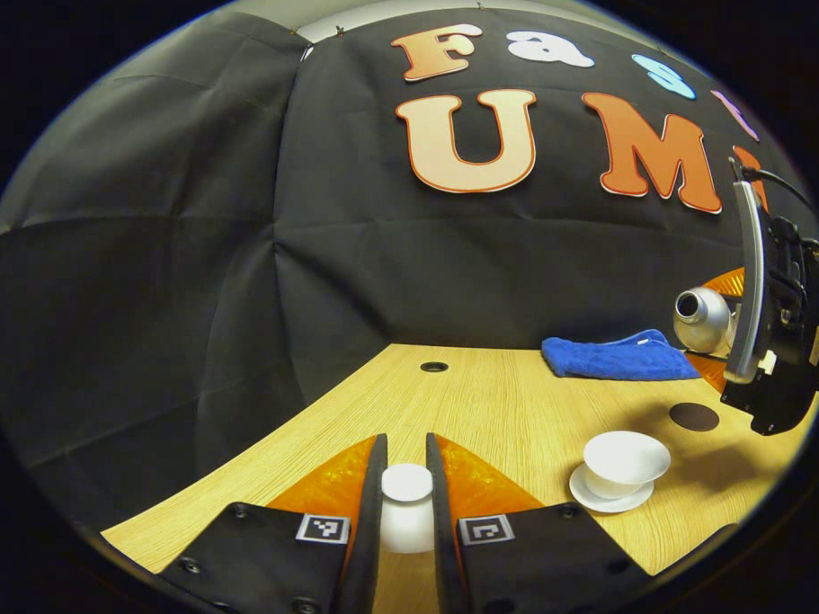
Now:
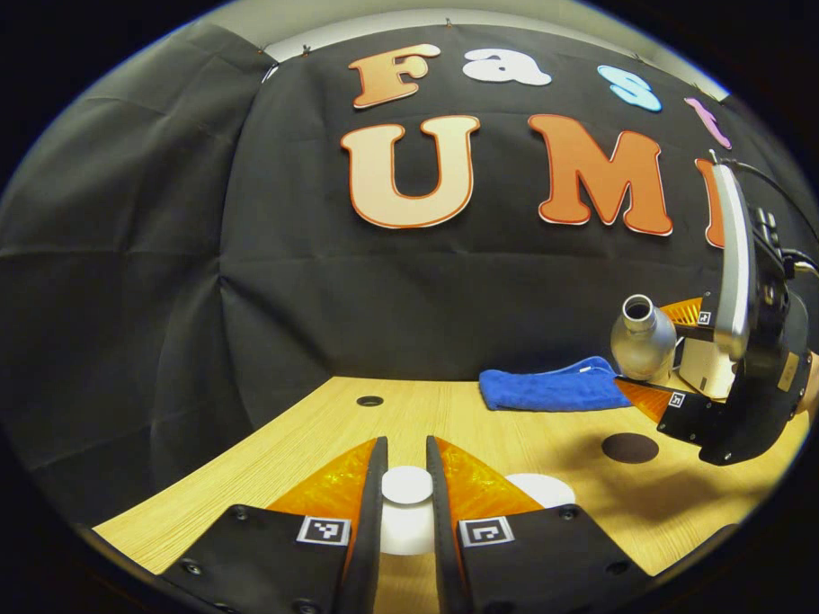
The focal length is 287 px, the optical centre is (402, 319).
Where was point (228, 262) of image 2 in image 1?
[283, 228]
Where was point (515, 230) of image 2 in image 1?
[578, 199]
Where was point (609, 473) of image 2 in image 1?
[677, 440]
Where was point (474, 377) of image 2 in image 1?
[536, 345]
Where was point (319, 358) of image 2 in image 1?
[379, 324]
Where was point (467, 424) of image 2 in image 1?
[538, 390]
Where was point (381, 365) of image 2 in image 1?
[443, 331]
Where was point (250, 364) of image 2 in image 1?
[306, 333]
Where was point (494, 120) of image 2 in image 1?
[549, 95]
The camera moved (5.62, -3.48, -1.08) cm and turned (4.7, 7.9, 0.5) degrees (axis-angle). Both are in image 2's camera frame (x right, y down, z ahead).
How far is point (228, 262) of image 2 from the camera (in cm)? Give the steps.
Match in image 1: (283, 228)
Lens distortion: too large to triangulate
Depth by eye: about 60.0 cm
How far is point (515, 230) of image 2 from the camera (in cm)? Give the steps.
Match in image 1: (578, 199)
Lens distortion: too large to triangulate
Depth by eye: about 54.6 cm
